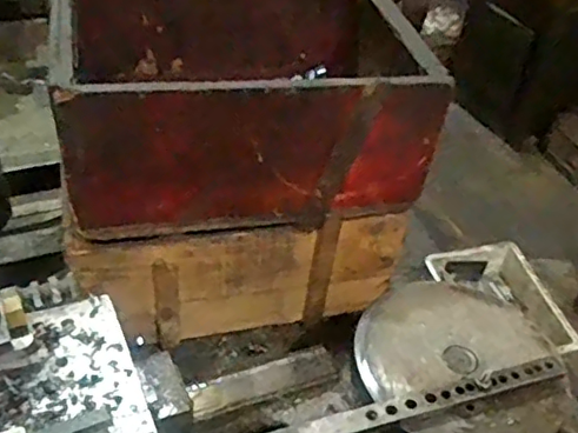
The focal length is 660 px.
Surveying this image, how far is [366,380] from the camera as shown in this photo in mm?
566

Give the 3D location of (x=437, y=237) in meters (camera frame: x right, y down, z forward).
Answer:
(0.210, 0.030, 0.942)

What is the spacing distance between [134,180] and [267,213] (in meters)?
0.138

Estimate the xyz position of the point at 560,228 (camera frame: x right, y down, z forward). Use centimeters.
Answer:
(99.9, 4.8, 244.7)

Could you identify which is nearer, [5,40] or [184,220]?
[184,220]

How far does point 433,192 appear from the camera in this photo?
2.455m

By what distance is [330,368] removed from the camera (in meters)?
0.603

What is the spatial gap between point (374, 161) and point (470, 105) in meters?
2.339

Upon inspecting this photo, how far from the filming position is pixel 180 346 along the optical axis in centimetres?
74.4

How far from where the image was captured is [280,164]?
0.622 metres

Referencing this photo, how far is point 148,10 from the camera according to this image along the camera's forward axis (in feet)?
2.418

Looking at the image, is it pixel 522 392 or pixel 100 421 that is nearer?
pixel 100 421

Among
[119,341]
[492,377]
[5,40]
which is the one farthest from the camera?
[5,40]

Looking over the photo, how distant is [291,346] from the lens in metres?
0.784

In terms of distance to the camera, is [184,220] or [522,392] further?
[184,220]

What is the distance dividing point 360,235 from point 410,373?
7.54 inches

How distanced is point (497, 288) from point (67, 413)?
576mm

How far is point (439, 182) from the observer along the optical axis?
8.097 feet

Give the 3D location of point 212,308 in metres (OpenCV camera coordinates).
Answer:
(-0.086, 0.104, 0.735)

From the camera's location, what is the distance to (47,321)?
51.0 cm

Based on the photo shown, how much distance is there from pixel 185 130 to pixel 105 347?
0.197 metres

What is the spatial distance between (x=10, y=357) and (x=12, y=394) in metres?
0.029

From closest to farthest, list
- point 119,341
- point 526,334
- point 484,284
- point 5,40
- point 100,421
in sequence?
point 100,421 → point 119,341 → point 526,334 → point 484,284 → point 5,40
